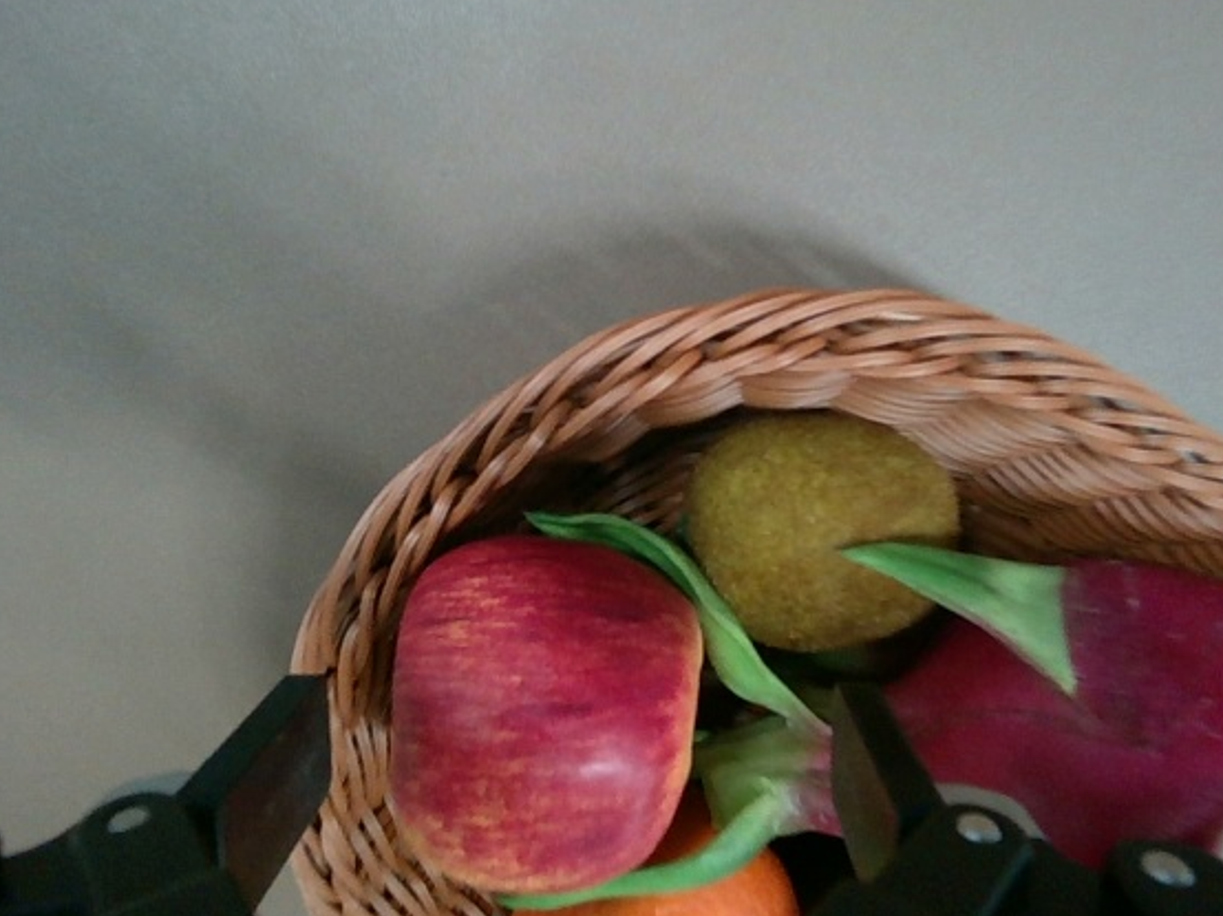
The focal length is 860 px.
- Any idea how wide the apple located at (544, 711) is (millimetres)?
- About 59 mm
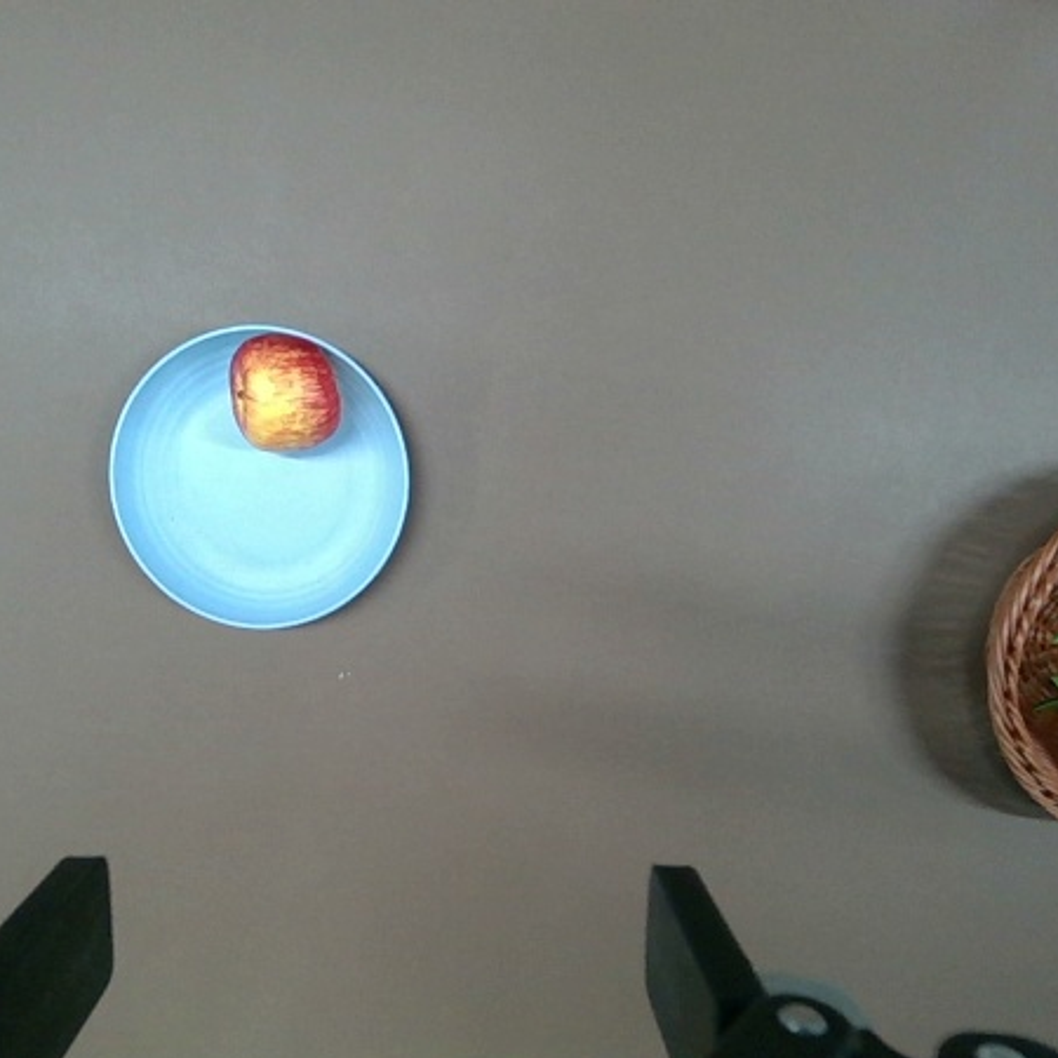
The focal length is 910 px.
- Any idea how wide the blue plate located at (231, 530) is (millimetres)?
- About 201 mm
